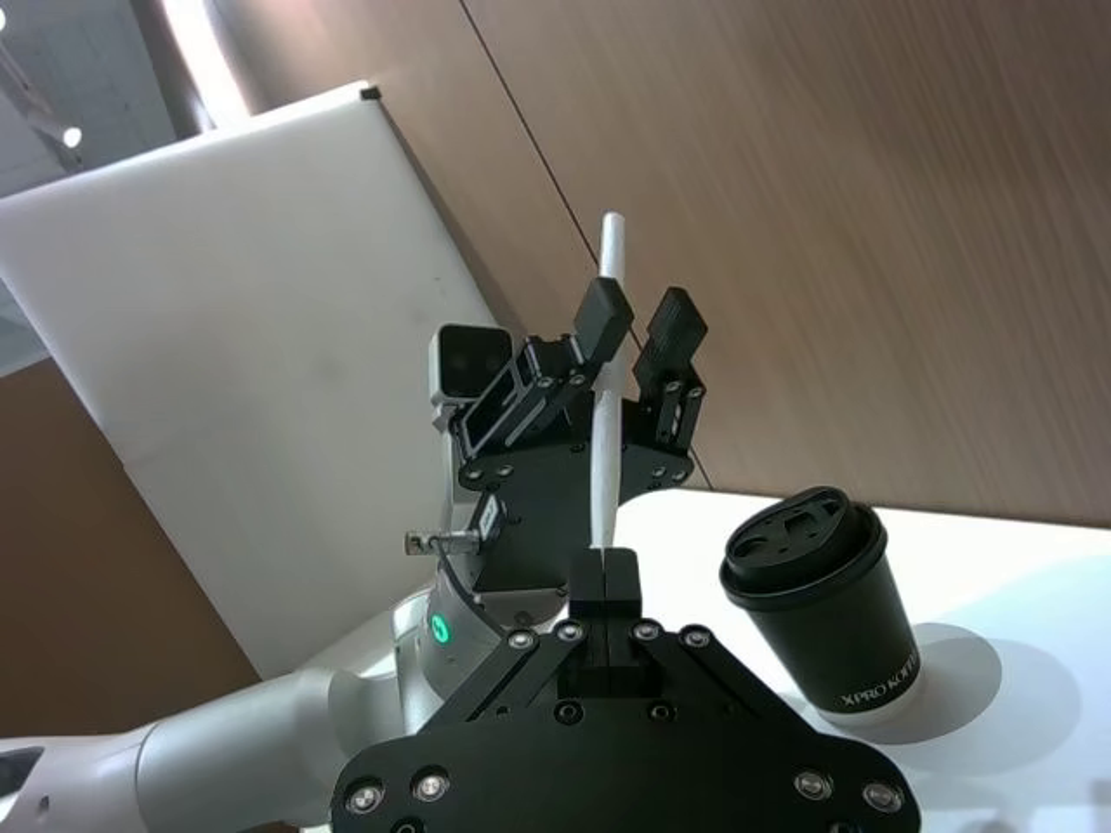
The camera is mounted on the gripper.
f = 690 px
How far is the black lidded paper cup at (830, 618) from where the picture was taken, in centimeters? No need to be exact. I'd estimate 33 cm.
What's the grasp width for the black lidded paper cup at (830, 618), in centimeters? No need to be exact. I'd estimate 7 cm.
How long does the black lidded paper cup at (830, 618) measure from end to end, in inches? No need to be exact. Estimated 5 in.
